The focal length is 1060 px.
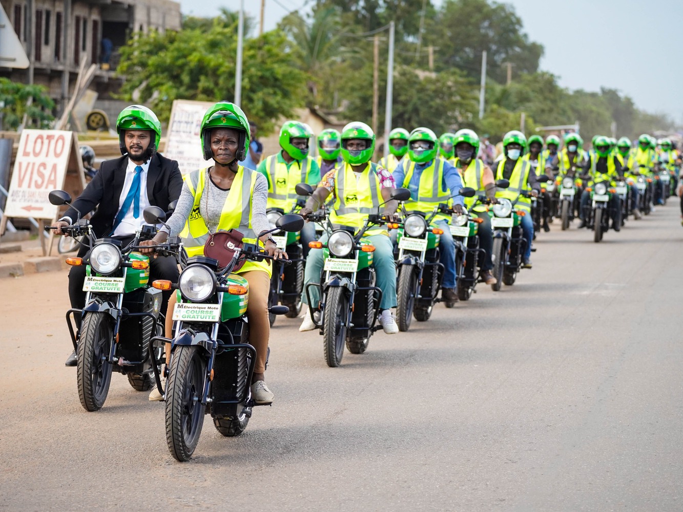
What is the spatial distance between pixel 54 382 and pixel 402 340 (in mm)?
3409

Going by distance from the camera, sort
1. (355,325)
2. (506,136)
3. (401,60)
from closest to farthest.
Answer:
(355,325)
(506,136)
(401,60)

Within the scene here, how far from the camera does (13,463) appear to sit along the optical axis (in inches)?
221

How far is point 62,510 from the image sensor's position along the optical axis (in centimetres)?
482

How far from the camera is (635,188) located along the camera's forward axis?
26464 millimetres

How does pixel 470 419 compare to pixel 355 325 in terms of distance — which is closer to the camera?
pixel 470 419

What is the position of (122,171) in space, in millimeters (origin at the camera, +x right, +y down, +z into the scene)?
(-1488, -574, 7256)

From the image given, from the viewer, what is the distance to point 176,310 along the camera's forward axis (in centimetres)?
556

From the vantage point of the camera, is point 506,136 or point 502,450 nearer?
point 502,450

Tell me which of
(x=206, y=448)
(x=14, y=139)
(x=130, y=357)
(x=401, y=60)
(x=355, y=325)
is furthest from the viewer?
(x=401, y=60)

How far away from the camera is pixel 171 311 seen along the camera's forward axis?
19.4 feet

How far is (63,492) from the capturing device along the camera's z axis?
5.11 m

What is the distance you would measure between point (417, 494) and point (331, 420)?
1.60 meters

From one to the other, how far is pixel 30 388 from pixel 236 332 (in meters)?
2.32

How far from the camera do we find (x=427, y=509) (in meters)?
4.91

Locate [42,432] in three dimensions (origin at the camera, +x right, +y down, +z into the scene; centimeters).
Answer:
(-176, 104, 627)

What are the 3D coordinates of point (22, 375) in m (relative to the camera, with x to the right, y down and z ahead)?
(-2.37, 0.89, 7.94)

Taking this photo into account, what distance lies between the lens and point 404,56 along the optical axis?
7203 centimetres

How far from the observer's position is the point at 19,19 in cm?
3545

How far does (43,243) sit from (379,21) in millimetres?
61157

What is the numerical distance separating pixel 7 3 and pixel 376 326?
29.1 m

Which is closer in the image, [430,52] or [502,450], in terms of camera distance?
[502,450]

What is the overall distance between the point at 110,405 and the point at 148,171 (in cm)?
160
